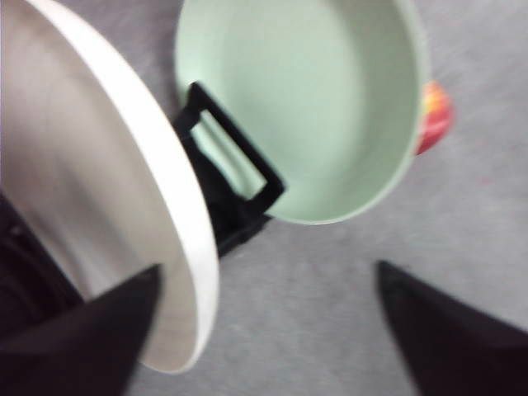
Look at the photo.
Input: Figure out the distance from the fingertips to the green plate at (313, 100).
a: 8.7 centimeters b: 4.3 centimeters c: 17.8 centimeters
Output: c: 17.8 centimeters
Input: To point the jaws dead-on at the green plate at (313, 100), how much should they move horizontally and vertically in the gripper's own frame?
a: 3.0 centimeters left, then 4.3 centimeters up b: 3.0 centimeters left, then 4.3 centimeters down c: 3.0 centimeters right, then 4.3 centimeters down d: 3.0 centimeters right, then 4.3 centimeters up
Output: d: 3.0 centimeters right, then 4.3 centimeters up
